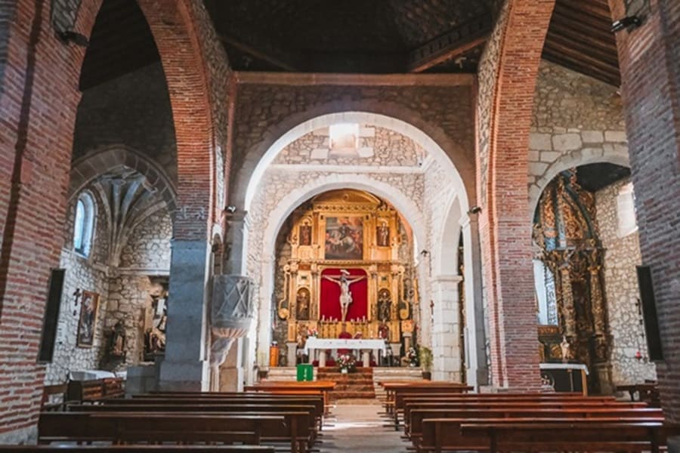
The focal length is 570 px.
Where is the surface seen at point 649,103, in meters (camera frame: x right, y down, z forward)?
(2.77, -1.10, 5.09)

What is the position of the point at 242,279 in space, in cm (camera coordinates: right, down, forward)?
(-175, 96, 1021)

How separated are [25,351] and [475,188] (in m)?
8.70

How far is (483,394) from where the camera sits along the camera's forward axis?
739cm

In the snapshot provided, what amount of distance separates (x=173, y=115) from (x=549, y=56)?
7.52 meters

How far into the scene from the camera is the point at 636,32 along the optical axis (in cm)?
528

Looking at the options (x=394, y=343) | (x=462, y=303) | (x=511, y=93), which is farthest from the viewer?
(x=394, y=343)

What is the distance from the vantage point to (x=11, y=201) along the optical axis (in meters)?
4.52

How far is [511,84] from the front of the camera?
9.78m

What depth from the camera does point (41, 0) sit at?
4805mm

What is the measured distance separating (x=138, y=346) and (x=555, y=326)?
12054mm

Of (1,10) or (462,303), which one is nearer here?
(1,10)

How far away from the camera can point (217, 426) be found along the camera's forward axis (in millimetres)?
4699

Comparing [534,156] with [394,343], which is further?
[394,343]

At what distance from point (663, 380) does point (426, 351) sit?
12842mm

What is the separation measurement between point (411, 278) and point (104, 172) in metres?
13.1

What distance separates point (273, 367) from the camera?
19.0 metres

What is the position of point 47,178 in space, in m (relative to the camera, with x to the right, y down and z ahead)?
(-2.56, -0.42, 4.97)

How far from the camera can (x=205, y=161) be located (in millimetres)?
10320

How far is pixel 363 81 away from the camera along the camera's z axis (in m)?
11.8

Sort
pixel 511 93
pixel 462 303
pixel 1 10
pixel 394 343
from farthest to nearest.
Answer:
pixel 394 343 > pixel 462 303 > pixel 511 93 > pixel 1 10

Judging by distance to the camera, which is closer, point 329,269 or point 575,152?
point 575,152

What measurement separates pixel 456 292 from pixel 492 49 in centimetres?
712
